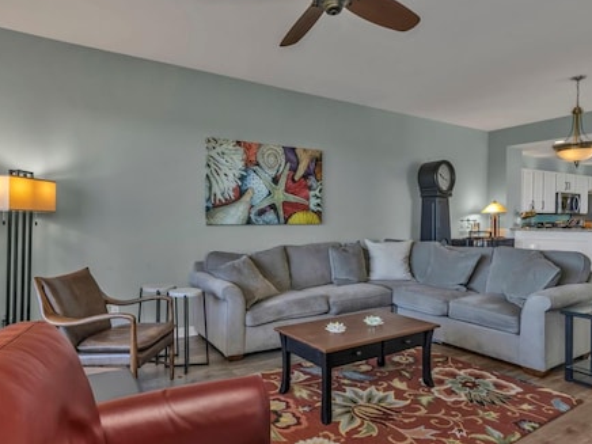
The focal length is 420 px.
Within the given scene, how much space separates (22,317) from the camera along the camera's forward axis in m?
3.18

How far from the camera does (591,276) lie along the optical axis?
361 centimetres

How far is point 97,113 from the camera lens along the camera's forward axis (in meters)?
3.70

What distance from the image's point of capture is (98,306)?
9.43 ft

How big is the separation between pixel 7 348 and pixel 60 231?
9.74ft

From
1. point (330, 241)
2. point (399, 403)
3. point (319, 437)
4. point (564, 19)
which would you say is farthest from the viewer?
point (330, 241)

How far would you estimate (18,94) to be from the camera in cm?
333

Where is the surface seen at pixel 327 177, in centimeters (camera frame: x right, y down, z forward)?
(38, -55, 524)

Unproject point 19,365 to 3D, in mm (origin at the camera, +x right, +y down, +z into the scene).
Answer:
(-585, 304, 838)

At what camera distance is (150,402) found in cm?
125

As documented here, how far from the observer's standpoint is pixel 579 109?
495 cm

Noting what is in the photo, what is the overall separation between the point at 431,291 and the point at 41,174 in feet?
12.2

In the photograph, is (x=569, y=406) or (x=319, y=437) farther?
(x=569, y=406)

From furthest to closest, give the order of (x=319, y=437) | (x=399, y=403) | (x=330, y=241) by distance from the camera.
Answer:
(x=330, y=241), (x=399, y=403), (x=319, y=437)

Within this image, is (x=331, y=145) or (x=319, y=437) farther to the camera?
(x=331, y=145)

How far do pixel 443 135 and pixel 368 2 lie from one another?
4.70 meters

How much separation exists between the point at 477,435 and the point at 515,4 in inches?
111

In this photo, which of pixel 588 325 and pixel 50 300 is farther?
pixel 588 325

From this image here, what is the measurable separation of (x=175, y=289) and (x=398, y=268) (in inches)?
101

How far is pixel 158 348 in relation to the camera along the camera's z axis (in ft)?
8.89

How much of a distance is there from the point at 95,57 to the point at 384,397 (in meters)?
3.67

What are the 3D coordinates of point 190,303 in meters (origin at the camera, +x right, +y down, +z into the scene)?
(-1.07, 0.82, 4.11)

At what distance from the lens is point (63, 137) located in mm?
3528
